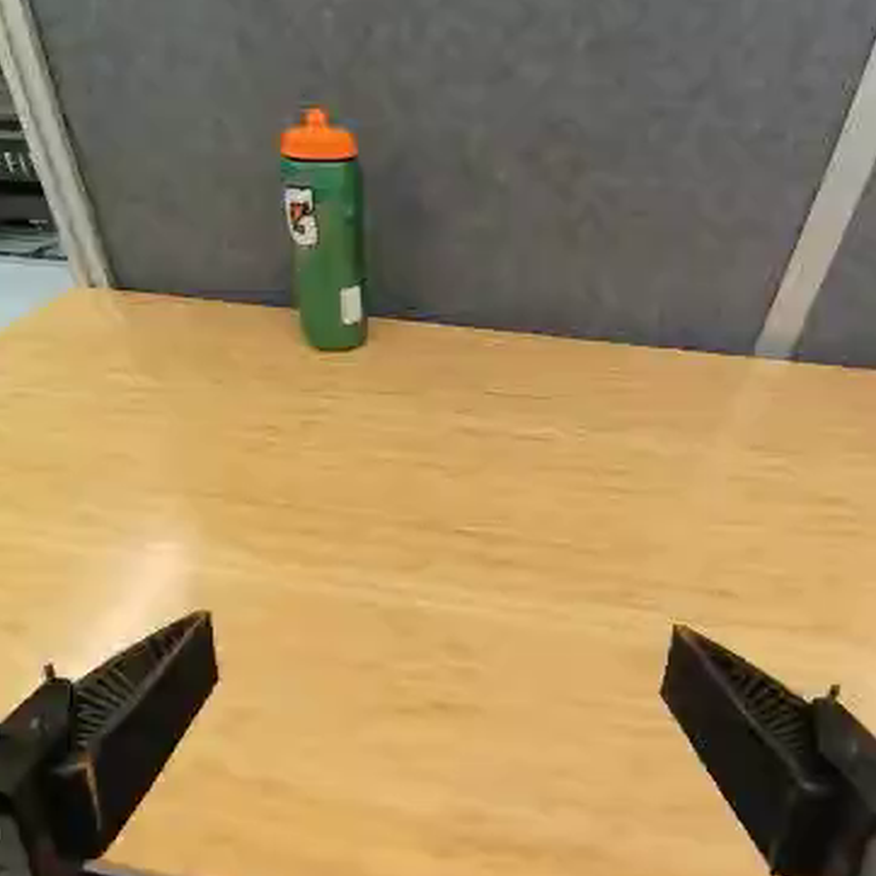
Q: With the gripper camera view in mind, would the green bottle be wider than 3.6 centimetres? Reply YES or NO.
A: YES
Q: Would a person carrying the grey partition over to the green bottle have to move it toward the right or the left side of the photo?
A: left
